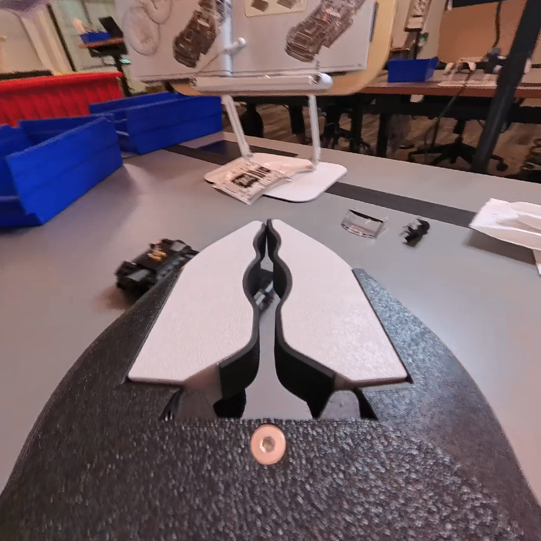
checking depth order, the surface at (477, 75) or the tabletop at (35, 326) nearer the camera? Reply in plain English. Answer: It's the tabletop at (35, 326).
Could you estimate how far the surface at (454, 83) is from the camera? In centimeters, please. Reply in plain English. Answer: 128.9 centimetres from the camera.
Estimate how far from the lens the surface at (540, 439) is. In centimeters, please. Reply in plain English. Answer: 17.8 centimetres, roughly.
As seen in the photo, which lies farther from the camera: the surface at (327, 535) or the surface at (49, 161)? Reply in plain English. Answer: My answer is the surface at (49, 161).
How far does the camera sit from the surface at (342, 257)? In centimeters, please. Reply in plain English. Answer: Roughly 31.8 centimetres from the viewpoint.
